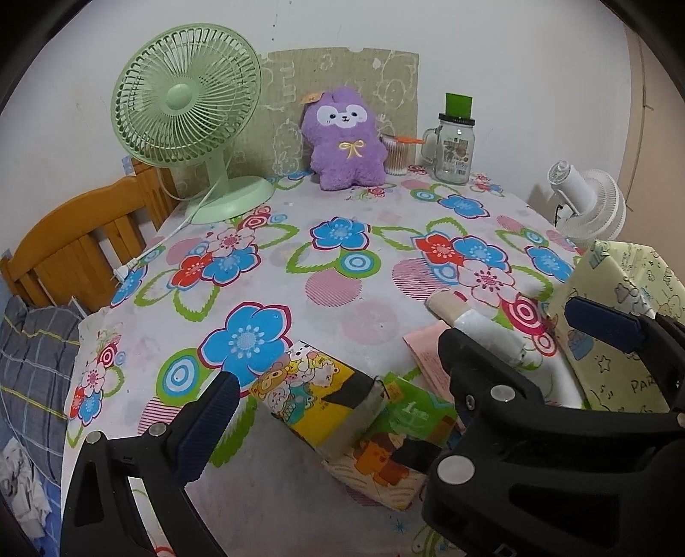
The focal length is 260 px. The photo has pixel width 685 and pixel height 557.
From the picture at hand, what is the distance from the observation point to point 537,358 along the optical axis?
178 mm

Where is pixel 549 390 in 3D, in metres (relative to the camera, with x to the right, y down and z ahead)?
(0.164, 0.073, 0.155)

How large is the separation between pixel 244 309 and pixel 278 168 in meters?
0.404

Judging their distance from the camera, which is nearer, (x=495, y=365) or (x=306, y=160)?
(x=495, y=365)

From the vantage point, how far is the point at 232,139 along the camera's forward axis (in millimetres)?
296

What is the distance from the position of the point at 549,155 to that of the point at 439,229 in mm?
678

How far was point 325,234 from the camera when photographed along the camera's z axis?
321mm

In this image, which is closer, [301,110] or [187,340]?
[187,340]

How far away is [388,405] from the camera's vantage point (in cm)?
14.3

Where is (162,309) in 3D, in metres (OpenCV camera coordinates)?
(-0.198, 0.011, 0.235)

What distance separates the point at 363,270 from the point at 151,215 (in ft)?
1.684

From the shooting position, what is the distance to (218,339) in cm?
20.8

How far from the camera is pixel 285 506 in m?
0.118

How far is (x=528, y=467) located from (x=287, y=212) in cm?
39.4

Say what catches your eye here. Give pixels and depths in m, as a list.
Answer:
- cartoon pack (313, 399): 0.128 m

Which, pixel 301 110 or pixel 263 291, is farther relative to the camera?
pixel 301 110

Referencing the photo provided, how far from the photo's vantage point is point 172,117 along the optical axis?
213mm

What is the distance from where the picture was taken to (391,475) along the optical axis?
0.111m
